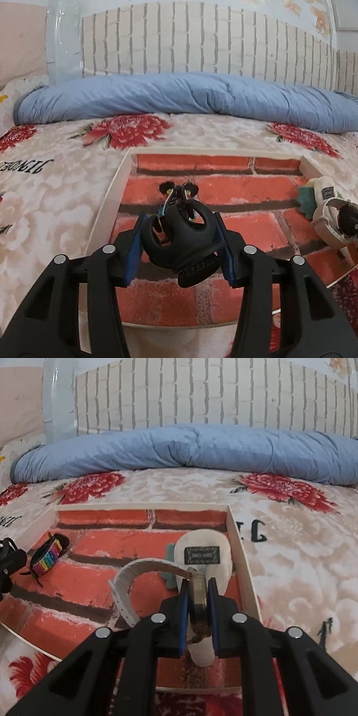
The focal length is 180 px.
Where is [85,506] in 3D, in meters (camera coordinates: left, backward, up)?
(0.168, -0.294, 0.053)

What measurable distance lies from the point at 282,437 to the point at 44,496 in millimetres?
855

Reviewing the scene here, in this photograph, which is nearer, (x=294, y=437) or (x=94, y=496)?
(x=94, y=496)

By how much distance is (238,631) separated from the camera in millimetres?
68

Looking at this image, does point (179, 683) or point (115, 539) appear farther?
point (115, 539)

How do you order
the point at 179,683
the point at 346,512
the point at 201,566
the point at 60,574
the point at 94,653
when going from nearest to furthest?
1. the point at 94,653
2. the point at 179,683
3. the point at 201,566
4. the point at 60,574
5. the point at 346,512

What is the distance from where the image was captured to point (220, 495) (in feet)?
1.235

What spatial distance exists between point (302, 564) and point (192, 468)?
464mm

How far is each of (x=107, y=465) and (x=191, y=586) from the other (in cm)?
61.7

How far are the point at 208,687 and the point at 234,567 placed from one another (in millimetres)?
133

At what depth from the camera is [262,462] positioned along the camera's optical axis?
19.80 inches

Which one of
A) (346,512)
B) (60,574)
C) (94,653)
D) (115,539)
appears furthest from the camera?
(346,512)

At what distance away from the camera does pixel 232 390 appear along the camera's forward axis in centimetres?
70.4

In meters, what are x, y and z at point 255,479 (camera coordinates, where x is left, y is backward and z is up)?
(-0.222, -0.486, 0.171)

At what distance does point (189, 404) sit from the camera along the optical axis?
78.9 cm

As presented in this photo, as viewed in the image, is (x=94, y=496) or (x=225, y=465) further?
(x=225, y=465)

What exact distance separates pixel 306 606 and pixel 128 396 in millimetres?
1165

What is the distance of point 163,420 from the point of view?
859 mm

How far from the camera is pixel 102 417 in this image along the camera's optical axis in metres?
0.867

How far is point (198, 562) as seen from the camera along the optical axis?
16.4 centimetres

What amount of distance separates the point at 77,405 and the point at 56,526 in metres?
1.065

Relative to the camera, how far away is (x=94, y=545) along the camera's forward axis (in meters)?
0.245

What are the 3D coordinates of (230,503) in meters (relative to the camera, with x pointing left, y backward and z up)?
(-0.096, -0.332, 0.063)
